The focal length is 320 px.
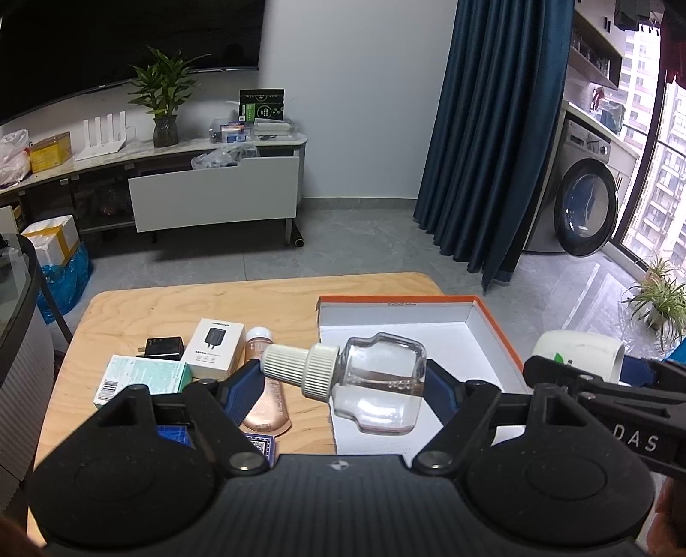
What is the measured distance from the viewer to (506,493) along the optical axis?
45 millimetres

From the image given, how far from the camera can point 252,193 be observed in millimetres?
1039

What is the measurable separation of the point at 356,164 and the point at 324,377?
1603 millimetres

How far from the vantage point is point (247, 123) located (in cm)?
117.3

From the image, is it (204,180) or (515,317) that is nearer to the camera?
(204,180)

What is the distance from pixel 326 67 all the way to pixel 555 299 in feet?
5.011

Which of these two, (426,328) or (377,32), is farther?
(377,32)

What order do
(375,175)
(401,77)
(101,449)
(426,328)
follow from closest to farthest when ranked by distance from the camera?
(101,449)
(426,328)
(401,77)
(375,175)

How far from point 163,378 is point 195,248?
3.594 feet

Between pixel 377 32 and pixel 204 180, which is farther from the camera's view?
pixel 377 32

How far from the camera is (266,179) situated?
102.2cm

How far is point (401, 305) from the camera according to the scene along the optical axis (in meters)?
0.421

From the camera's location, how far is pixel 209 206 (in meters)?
1.013

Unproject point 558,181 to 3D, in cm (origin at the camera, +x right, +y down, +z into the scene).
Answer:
(116.2, -60.0, 135.2)

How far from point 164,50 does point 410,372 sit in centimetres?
146.5

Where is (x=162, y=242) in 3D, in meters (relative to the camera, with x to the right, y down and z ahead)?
(-0.800, -0.222, 1.249)

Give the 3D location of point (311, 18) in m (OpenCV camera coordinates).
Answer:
(-0.134, -1.209, 1.015)

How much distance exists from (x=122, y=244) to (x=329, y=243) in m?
0.968

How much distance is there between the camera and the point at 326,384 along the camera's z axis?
0.427 feet

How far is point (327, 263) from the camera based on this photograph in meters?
1.273

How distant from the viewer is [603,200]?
1.188 m

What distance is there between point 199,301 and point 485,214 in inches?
45.46

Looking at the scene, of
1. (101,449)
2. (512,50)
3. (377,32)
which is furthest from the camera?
(377,32)
